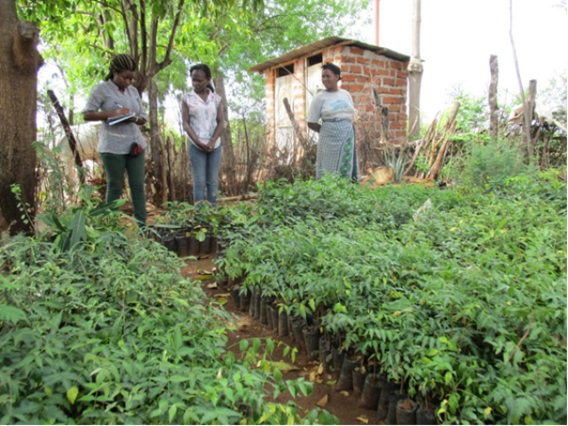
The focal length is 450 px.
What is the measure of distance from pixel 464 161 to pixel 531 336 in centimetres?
436

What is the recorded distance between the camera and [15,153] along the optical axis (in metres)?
3.70

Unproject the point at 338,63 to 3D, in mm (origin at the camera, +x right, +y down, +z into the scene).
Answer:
(1031, -2824, 8500)

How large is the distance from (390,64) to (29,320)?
8679mm

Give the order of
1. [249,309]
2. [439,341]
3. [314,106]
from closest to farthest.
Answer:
1. [439,341]
2. [249,309]
3. [314,106]

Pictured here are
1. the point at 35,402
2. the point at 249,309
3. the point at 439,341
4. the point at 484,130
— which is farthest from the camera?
the point at 484,130

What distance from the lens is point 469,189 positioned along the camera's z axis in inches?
191

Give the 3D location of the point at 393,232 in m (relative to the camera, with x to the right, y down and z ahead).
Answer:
(0.83, 0.15, 3.42)

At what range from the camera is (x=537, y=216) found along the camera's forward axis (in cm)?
308

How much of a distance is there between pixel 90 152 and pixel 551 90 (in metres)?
6.66

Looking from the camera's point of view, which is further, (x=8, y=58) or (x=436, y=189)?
(x=436, y=189)

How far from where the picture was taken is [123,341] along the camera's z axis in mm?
1973

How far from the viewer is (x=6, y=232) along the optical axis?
3135 mm

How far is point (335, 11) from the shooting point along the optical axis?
1620 cm

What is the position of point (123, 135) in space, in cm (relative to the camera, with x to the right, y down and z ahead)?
(-143, -69, 402)

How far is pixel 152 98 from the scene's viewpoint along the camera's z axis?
6.10 metres

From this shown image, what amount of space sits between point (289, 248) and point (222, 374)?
114 centimetres

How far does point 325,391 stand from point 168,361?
0.85 metres

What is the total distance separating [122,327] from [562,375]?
1794 millimetres

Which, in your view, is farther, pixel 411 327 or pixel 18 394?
pixel 411 327

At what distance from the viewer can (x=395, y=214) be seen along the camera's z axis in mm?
4137

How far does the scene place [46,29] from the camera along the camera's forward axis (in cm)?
617
